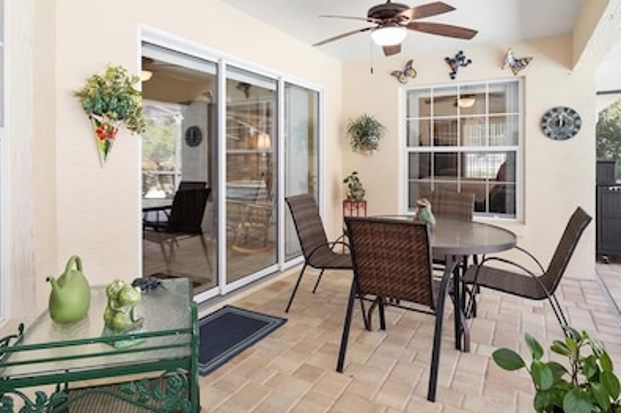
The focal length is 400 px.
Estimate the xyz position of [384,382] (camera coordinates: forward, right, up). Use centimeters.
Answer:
(244, 42, -99)

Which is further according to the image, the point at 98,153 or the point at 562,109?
the point at 562,109

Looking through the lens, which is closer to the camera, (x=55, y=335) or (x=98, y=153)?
(x=55, y=335)

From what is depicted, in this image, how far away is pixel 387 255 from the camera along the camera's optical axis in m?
2.42

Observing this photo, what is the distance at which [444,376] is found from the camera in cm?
252

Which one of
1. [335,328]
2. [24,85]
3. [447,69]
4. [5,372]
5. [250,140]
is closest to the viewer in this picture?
[5,372]

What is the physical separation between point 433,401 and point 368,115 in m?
3.84

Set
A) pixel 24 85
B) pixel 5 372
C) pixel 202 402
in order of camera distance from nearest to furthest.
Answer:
pixel 5 372 < pixel 24 85 < pixel 202 402

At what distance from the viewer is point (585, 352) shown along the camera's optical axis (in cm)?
305

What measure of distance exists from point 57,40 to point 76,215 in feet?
3.31

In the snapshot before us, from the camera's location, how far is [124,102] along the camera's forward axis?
233cm

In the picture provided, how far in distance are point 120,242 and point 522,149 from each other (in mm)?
4343

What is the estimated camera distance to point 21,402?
175 centimetres

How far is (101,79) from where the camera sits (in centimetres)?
224

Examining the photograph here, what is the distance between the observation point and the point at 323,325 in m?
3.18

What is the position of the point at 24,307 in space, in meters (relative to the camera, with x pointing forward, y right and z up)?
(1.89, -1.35, -0.46)

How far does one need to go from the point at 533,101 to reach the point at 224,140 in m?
3.48

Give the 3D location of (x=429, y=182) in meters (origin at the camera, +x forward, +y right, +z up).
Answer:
(5.30, 1.56, 0.34)

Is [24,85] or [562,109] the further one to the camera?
[562,109]

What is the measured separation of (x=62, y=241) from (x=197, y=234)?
1.37m

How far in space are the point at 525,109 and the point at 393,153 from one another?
5.25 ft

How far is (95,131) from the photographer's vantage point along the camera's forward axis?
2.33 meters

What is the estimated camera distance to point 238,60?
3527 mm
